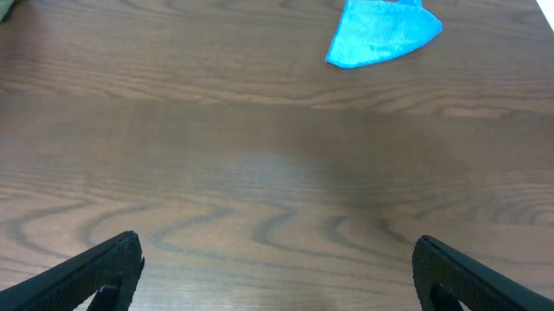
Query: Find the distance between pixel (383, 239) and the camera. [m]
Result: 0.38 meters
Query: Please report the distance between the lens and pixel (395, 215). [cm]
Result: 39 centimeters
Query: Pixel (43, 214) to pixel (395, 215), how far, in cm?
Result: 49 centimeters
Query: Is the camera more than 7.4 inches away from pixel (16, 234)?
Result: yes
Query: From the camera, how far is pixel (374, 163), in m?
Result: 0.43 meters
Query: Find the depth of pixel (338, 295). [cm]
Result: 35 centimeters
